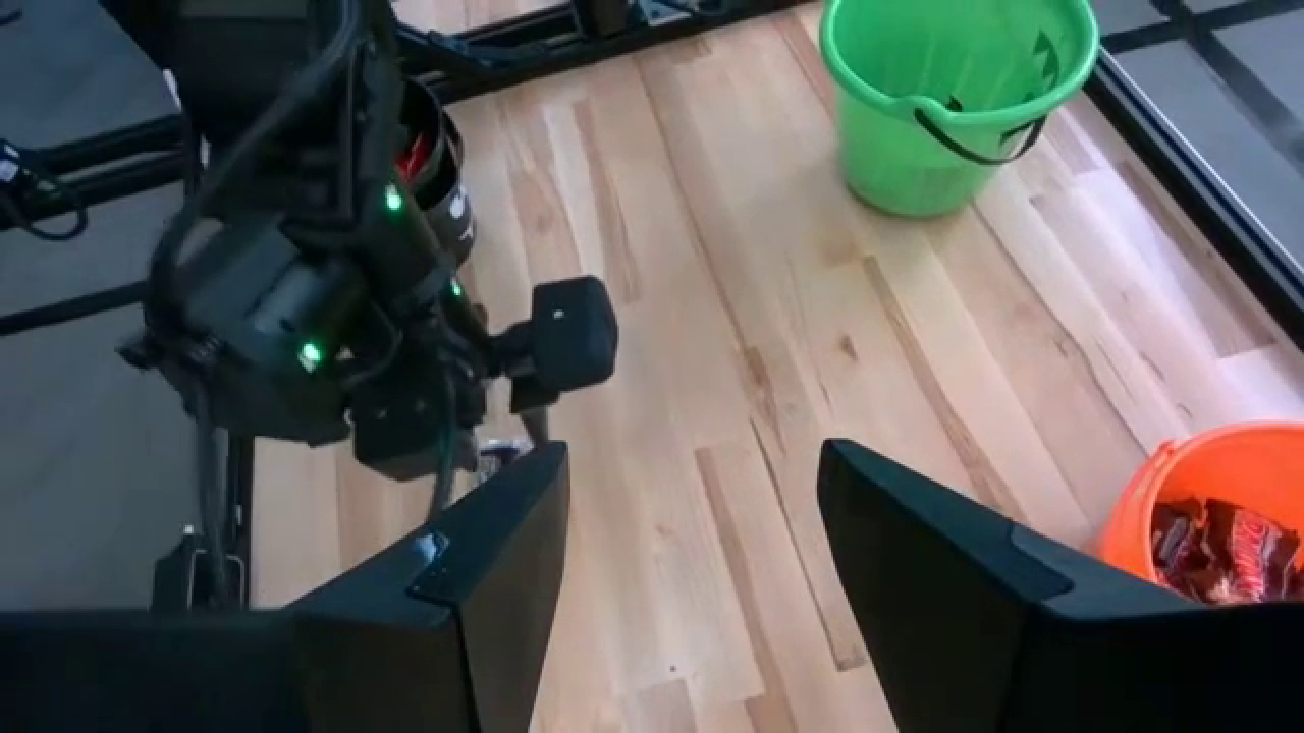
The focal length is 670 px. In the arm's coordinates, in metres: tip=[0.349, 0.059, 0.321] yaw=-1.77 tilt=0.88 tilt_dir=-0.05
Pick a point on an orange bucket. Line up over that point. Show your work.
Orange bucket: pixel (1237, 465)
Going straight down, the gripper lands at: (765, 658)
Error right in the image ≈ 0.242 m
Error up in the image ≈ 0.078 m
Image right, in the arm's axes = (cos(yaw), sin(yaw)) = (cos(-1.77), sin(-1.77)) = (-0.198, -0.980)
Image up, in the arm's axes = (-sin(yaw), cos(yaw)) = (0.980, -0.198)
Move = error right × image right + error up × image up = 0.242 × (-0.198, -0.980) + 0.078 × (0.980, -0.198) = (0.029, -0.253) m
New position = tip + move = (0.349, 0.059) + (0.029, -0.253) = (0.378, -0.194) m
Distance to move = √(0.029² + (-0.253)²) = 0.255 m
Already lined up (within 0.02 m)? 0.255 ≥ 0.02, so no
